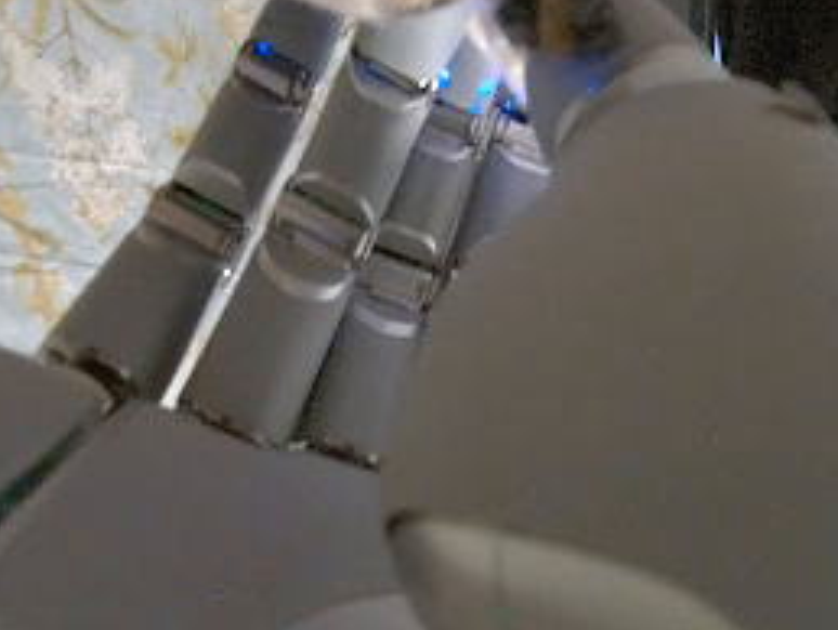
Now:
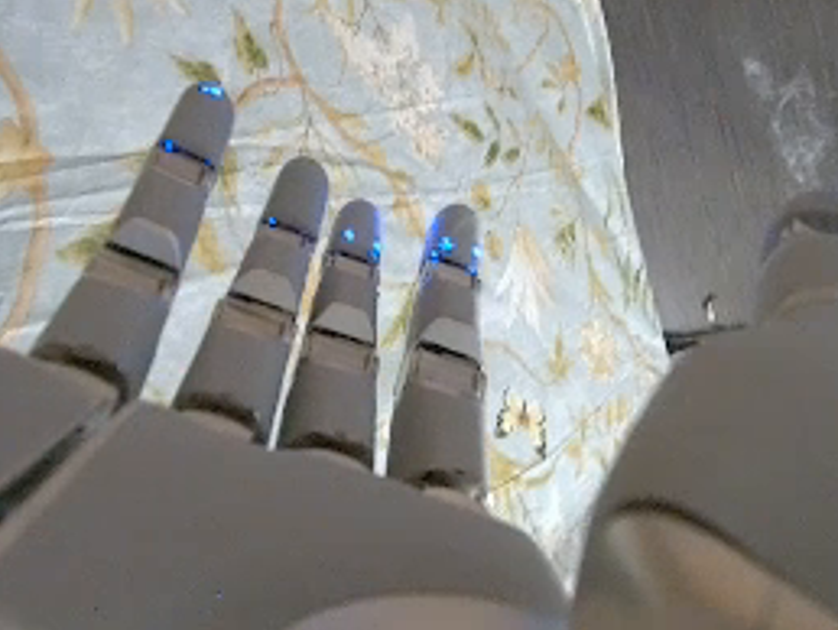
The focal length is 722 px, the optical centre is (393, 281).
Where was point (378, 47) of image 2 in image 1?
[65, 81]
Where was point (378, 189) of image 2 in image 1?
out of view
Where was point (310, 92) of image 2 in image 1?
out of view
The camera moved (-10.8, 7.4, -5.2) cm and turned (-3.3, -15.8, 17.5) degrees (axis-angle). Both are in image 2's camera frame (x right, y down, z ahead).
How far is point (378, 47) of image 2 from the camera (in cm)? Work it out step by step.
Same point in image 1: (65, 81)
Lens distortion: small, but non-square pixels can throw off triangulation
Estimated depth ≈ 61.2 cm
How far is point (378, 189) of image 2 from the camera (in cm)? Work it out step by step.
Same point in image 1: out of view, so can't triangulate
Estimated depth ≈ 57.7 cm
